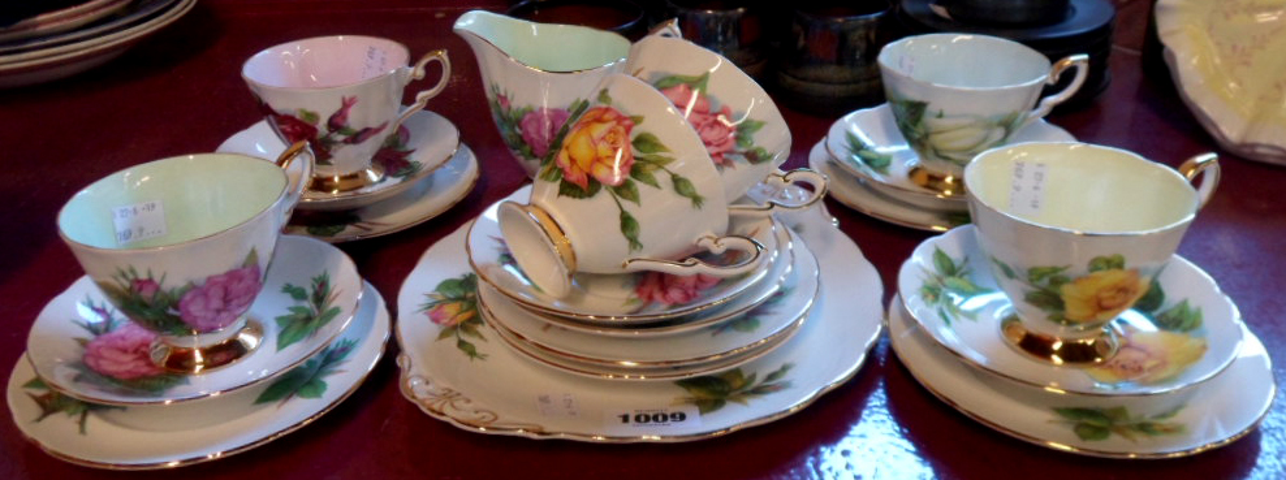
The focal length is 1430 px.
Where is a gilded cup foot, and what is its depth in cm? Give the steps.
Pixel: (1061, 345)
Endpoints: (1001, 333), (1116, 353)
Apparent span = √((1116 - 1001)² + (353 - 333)²) = 117 px
Real span ≈ 4.5 cm
Depth = focal length × real span / apparent span = 1430 × 4.5 / 117 = 55.0 cm
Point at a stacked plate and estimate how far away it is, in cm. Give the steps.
Pixel: (635, 340)
Endpoints: (405, 351), (877, 324)
Apparent span = √((877 - 405)² + (351 - 324)²) = 473 px
Real span ≈ 18.4 cm
Depth = focal length × real span / apparent span = 1430 × 18.4 / 473 = 55.6 cm
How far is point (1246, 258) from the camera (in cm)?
64.6
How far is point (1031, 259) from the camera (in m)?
0.53
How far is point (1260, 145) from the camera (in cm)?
72.3
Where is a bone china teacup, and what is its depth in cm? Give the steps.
Pixel: (624, 197)
Endpoints: (501, 225), (717, 173)
Apparent span = √((717 - 501)² + (225 - 173)²) = 222 px
Real span ≈ 8.6 cm
Depth = focal length × real span / apparent span = 1430 × 8.6 / 222 = 55.4 cm
